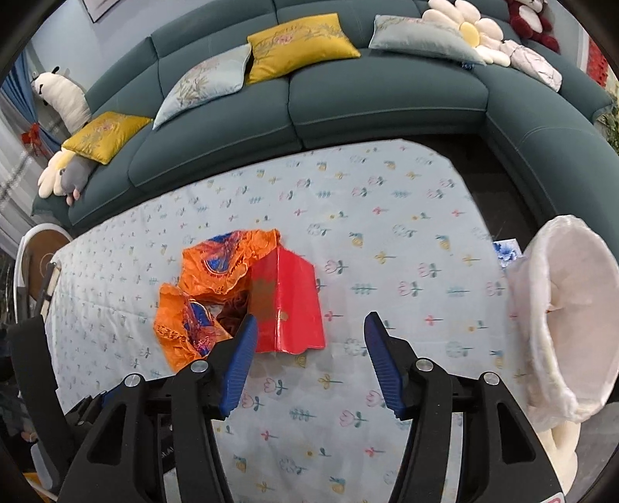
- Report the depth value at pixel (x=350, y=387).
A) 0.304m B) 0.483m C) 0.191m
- C
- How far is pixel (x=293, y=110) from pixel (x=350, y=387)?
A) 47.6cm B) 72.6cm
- B
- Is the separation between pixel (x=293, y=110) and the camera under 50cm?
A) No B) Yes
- A
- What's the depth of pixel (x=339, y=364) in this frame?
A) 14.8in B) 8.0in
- B
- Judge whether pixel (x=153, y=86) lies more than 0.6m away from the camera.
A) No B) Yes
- B
